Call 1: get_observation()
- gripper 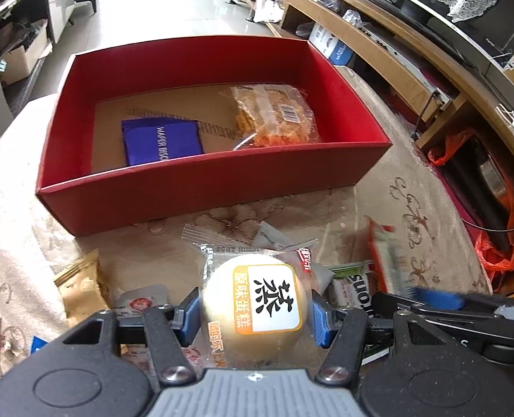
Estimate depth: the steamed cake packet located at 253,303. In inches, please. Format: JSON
{"answer_in": 4}
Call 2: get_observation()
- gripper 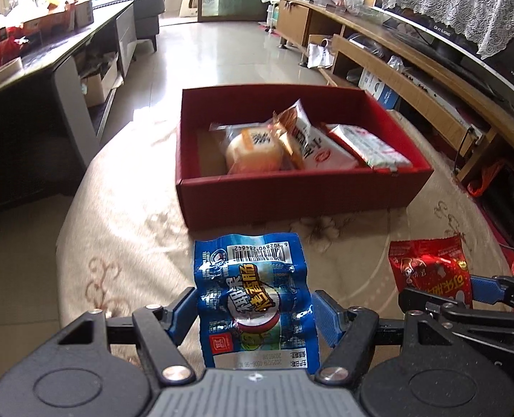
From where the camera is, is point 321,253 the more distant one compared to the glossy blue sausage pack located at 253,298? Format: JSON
{"answer": true}
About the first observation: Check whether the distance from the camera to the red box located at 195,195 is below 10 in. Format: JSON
{"answer": true}
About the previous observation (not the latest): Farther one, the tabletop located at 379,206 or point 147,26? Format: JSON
{"answer": "point 147,26"}
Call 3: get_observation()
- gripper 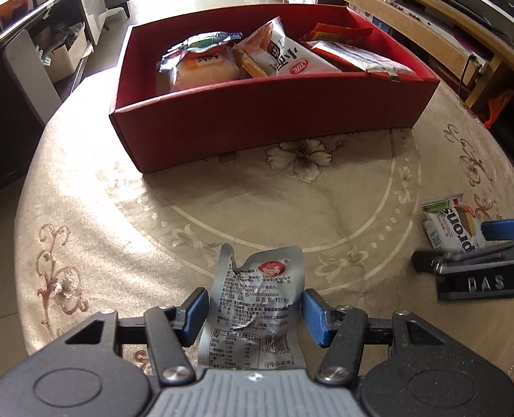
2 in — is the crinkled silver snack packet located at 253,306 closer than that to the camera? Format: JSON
{"answer": false}
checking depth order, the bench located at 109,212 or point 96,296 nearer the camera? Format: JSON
{"answer": "point 96,296"}
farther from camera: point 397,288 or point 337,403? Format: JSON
{"answer": "point 397,288"}
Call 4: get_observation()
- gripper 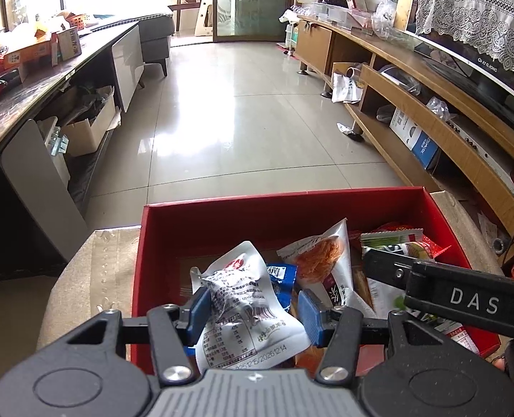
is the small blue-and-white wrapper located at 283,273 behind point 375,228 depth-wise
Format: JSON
{"answer": false}
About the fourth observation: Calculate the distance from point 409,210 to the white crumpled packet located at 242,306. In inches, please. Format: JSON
{"answer_in": 9}
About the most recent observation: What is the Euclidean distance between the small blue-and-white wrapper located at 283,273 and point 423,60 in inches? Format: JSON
{"answer_in": 37}
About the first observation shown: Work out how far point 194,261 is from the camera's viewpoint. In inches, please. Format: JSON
{"answer_in": 8}
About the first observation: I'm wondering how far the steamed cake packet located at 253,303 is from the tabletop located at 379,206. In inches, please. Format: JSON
{"answer_in": 8}
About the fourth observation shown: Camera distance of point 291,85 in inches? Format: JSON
{"answer_in": 52}
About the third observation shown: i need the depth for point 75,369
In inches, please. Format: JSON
{"answer_in": 2}
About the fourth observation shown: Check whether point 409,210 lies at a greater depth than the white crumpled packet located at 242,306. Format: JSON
{"answer": true}
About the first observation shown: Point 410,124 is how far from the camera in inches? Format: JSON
{"answer_in": 26}
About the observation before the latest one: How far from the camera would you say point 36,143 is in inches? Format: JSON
{"answer_in": 14}
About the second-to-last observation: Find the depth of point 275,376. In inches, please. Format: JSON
{"answer_in": 2}
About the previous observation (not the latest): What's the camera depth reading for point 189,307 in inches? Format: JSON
{"answer_in": 4}
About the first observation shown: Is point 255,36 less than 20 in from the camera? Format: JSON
{"answer": true}
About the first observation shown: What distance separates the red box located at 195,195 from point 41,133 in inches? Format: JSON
{"answer_in": 8}
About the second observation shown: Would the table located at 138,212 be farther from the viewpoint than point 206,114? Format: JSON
{"answer": false}
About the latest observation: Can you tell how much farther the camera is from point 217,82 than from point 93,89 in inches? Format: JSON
{"answer_in": 26}
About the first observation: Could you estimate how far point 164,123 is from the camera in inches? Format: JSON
{"answer_in": 9}
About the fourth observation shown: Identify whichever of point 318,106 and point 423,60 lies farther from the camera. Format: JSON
{"answer": "point 318,106"}
